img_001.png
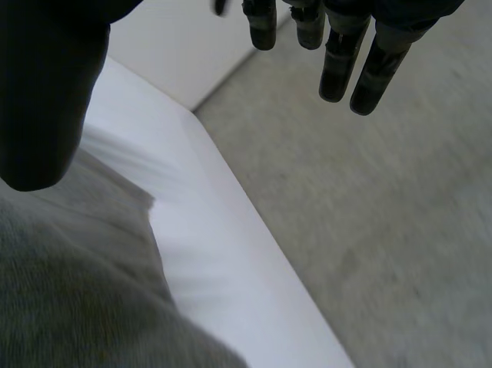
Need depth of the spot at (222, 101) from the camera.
Around 87.6 cm
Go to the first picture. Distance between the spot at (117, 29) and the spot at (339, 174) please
Around 56.2 cm
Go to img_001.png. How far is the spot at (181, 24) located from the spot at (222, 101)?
Around 23.6 cm
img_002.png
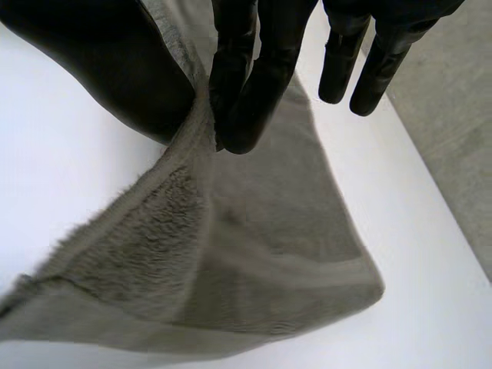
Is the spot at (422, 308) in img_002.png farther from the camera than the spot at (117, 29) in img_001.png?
No
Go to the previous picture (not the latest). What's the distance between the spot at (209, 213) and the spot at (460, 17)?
Around 62.7 cm
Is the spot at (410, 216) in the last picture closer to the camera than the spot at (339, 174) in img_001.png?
Yes
